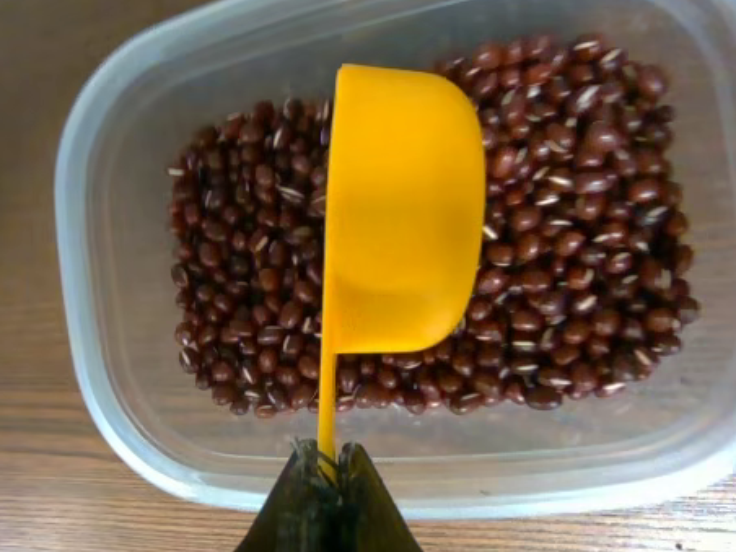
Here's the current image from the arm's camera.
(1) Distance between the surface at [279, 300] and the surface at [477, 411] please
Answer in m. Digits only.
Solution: 0.063
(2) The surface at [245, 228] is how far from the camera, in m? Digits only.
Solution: 0.151
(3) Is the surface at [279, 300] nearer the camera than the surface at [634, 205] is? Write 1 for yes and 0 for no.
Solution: 0
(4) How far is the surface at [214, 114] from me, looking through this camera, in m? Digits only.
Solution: 0.144
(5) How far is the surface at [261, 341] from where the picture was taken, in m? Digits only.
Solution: 0.152
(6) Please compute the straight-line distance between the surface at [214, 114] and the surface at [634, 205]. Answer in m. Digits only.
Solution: 0.110
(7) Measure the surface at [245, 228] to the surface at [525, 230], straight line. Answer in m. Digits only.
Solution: 0.077
